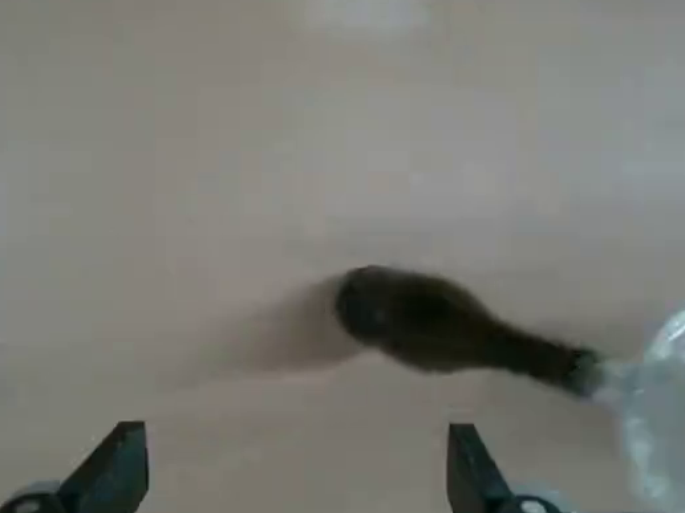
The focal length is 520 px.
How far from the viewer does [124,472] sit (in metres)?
0.122

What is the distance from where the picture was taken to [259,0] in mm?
509

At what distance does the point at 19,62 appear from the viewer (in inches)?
17.11

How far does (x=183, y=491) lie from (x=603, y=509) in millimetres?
569

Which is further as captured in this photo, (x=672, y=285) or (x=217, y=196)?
(x=672, y=285)

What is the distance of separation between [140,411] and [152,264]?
0.141m

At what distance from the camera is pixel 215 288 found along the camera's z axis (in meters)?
0.505

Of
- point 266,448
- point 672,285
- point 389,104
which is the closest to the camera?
point 266,448

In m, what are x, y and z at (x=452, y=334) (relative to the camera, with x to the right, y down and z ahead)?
(0.086, 0.062, 0.406)

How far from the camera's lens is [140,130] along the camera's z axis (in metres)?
0.473

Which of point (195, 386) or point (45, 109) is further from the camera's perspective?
point (195, 386)

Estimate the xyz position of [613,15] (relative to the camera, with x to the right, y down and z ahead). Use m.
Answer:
(0.353, -0.314, 0.680)

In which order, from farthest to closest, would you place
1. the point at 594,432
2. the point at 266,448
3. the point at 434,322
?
the point at 594,432 → the point at 266,448 → the point at 434,322

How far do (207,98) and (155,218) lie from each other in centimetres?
12.5

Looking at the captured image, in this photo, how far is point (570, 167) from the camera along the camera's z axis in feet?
2.174

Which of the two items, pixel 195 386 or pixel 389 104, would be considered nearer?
pixel 195 386

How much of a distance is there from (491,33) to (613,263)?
0.342 meters

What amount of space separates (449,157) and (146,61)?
0.335 meters

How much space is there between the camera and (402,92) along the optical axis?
22.49 inches

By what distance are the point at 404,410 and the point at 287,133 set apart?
1.092 ft

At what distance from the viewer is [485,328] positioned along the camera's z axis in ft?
1.255

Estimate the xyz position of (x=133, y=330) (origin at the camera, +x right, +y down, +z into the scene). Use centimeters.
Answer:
(-19.7, 7.0, 47.8)

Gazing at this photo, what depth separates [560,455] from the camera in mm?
675
